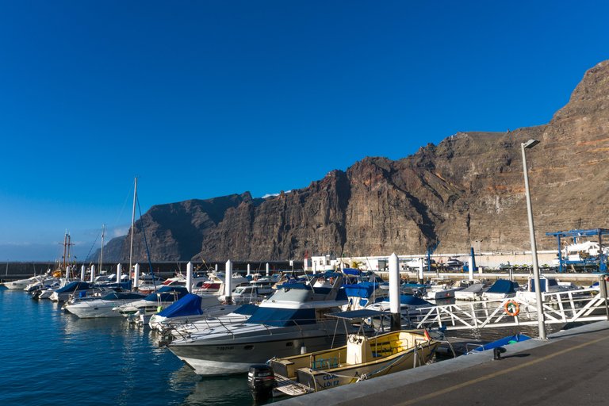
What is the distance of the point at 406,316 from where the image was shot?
89.1 ft

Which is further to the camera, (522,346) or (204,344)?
(204,344)

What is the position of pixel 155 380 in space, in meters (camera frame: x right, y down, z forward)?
(-7.05, 8.40, 18.61)

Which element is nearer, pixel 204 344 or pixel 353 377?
pixel 353 377

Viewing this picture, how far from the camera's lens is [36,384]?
1809 cm

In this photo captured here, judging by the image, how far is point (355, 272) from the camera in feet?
174

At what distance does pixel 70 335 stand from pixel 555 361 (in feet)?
106

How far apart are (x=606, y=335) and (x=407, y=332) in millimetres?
7252

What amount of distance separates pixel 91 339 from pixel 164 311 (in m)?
8.01

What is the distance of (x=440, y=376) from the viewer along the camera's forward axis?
31.8ft

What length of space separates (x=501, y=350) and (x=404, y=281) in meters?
53.2

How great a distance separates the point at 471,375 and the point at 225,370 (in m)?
11.6

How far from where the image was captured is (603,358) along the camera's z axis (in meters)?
11.3

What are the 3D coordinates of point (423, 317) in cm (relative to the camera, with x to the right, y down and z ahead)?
(898, 868, 2973)

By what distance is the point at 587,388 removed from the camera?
8766 millimetres

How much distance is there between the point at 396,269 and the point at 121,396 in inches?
524

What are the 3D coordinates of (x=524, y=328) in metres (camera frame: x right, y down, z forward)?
(15.59, 8.91, 27.81)

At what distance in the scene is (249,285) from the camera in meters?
57.5

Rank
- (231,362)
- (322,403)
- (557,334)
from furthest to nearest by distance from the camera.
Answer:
(231,362) > (557,334) > (322,403)

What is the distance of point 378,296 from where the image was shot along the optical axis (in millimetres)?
39594

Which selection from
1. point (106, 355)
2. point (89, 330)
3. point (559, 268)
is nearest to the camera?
point (106, 355)

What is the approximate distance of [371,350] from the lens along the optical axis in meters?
16.0

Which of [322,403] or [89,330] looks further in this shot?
[89,330]
